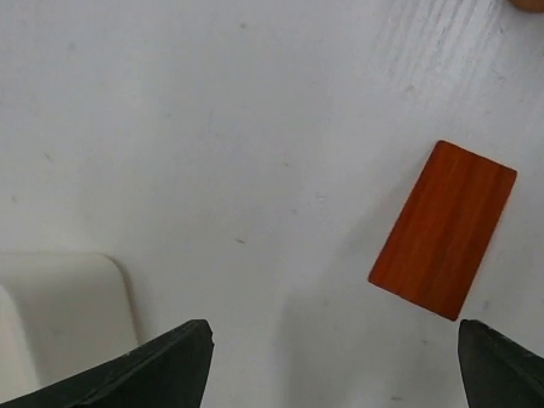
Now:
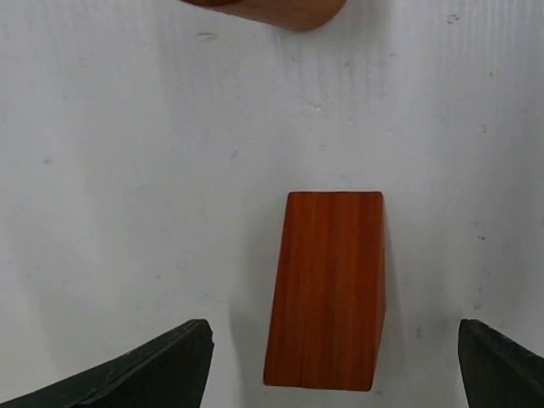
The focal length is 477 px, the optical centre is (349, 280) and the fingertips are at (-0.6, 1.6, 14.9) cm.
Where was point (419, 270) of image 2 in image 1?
[514, 250]
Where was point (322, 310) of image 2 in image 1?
[437, 243]
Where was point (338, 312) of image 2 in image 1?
[449, 250]
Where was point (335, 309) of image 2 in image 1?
[448, 246]
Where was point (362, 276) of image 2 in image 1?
[478, 230]
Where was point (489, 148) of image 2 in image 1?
out of view
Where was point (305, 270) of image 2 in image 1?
[433, 206]
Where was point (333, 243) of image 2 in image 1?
[463, 195]
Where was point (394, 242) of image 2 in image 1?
[505, 218]
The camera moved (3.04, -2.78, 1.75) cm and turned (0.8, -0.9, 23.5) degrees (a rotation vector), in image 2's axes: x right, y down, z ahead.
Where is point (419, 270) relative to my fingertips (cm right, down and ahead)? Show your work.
In image 1: (514, 250)
Lens distortion: small
Corrected for the turn = (514, 250) rotated by (-0.8, 0.9, -23.5) degrees = (497, 191)
Parallax in y = 191 - 270 = -79 px
Pixels from centre = 191 - 280 = -89 px
Depth = (focal length · move down - pixels from centre · move ahead) / parallax = (477 · (-2.78) - (-89) · 1.75) / (-79) = (-1326.06 - (-155.75)) / (-79) = -1170.31 / (-79) = 14.8 cm
Right of the camera = (x - centre x) · depth / focal length = (419 - 349) · 14.8 / 477 = 2.2 cm
Down from the camera = (y - centre y) · depth / focal length = (270 - 280) · 14.8 / 477 = -0.3 cm
Offset = (right, down, depth) - fingertips = (2.2, -0.3, 14.8) - (-0.6, 1.6, 14.9) = (2.8, -1.9, -0.1) cm
Between the fingers? maybe
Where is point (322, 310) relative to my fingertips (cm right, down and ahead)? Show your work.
In image 1: (437, 243)
Lens distortion: small
Corrected for the turn = (437, 243) rotated by (-0.8, 0.9, -23.5) degrees = (424, 216)
Parallax in x = 424 - 322 = 102 px
Pixels from centre = 424 - 349 = 75 px
Depth = (focal length · move right - pixels from centre · move ahead) / parallax = (477 · 3.04 - 75 · 1.75) / 102 = (1450.08 - 131.25) / 102 = 1318.83 / 102 = 12.9 cm
Right of the camera = (x - centre x) · depth / focal length = (322 - 349) · 12.9 / 477 = -0.7 cm
Down from the camera = (y - centre y) · depth / focal length = (310 - 280) · 12.9 / 477 = 0.8 cm
Offset = (right, down, depth) - fingertips = (-0.7, 0.8, 12.9) - (-0.6, 1.6, 14.9) = (-0.1, -0.8, -2.0) cm
Between the fingers? no
